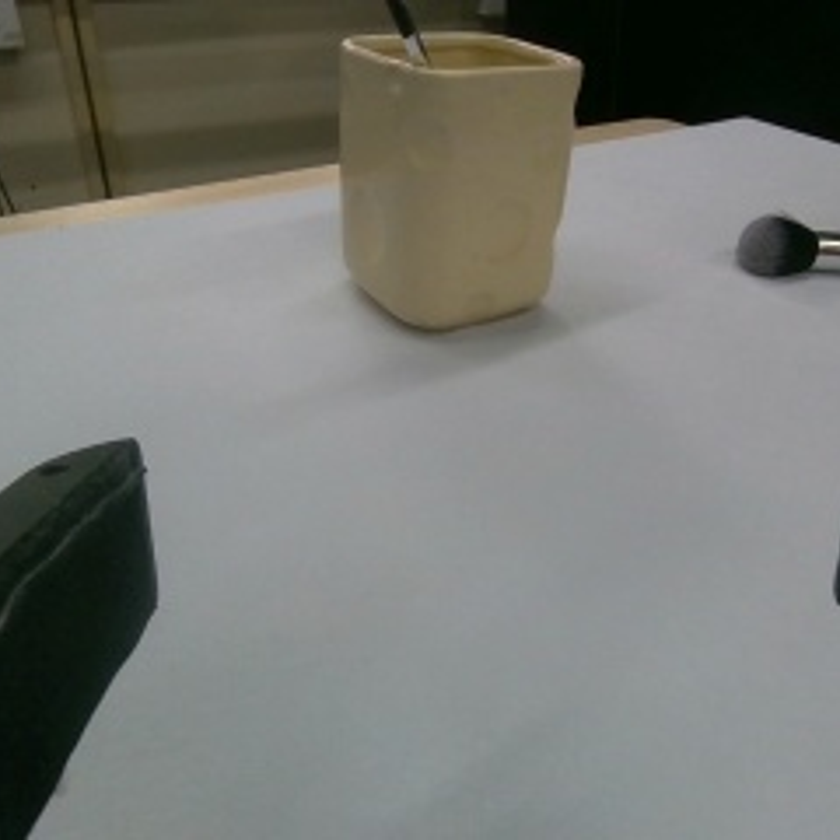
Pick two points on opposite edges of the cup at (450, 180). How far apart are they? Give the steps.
Real span ≈ 9.5 cm
Edges: (341, 180), (565, 180)
Span in pixels = 565 - 341 = 224 px
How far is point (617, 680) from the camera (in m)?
0.19
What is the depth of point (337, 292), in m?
0.37
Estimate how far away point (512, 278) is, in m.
0.33
